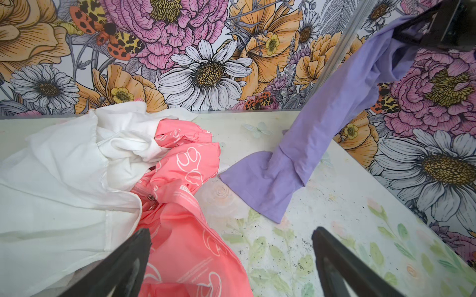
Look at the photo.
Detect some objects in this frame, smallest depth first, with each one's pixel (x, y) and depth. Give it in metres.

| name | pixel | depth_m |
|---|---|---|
| pink cloth | [187, 258] | 0.174 |
| white cloth | [66, 203] | 0.219 |
| pink cloth | [170, 133] | 0.318 |

